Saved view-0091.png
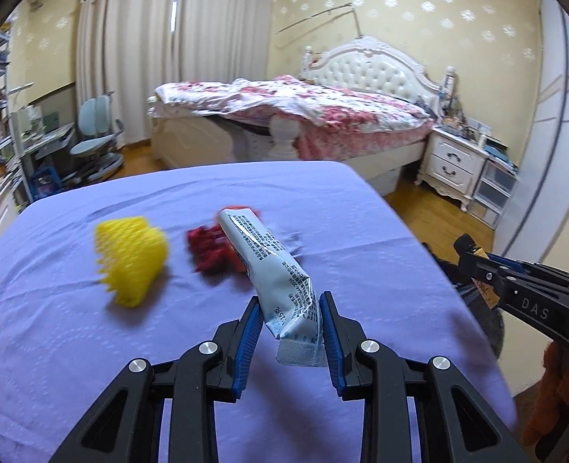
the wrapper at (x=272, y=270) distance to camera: 109 millimeters
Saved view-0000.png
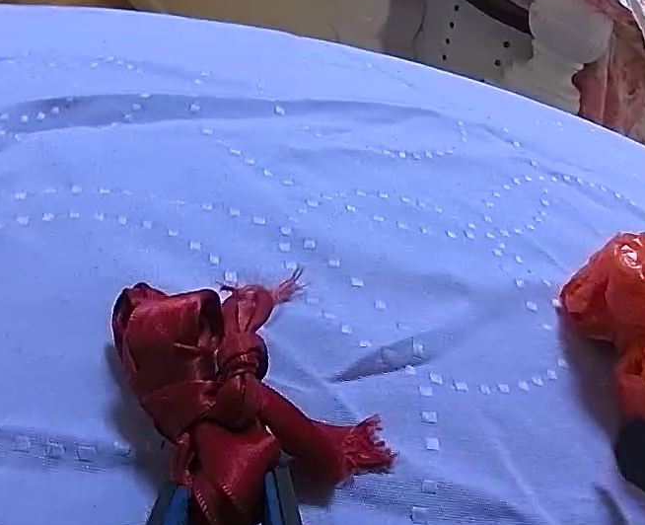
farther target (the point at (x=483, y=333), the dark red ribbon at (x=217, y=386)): the point at (x=483, y=333)
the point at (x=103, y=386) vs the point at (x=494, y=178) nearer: the point at (x=103, y=386)
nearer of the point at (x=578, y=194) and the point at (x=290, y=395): the point at (x=290, y=395)
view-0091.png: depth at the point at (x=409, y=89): 1821 millimeters
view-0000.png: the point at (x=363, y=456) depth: 136 millimeters
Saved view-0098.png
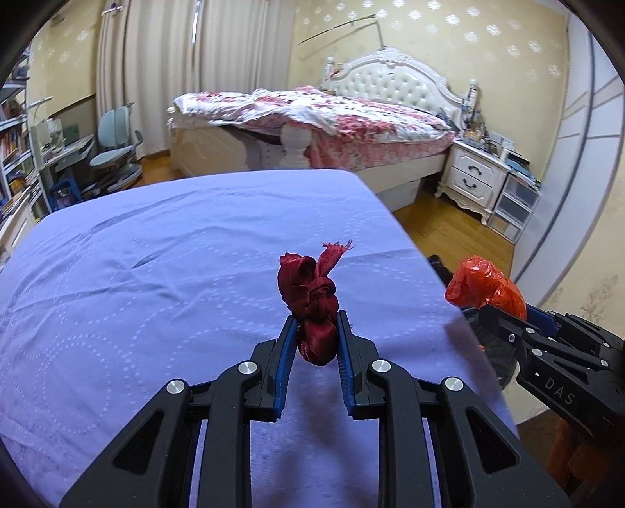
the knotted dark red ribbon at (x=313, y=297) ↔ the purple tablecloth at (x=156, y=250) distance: 223 millimeters
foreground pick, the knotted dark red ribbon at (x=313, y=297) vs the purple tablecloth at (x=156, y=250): the knotted dark red ribbon
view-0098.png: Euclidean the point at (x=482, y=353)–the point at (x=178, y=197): 441 millimeters
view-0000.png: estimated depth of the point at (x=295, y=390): 151 millimeters
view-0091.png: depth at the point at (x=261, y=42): 2536 millimeters
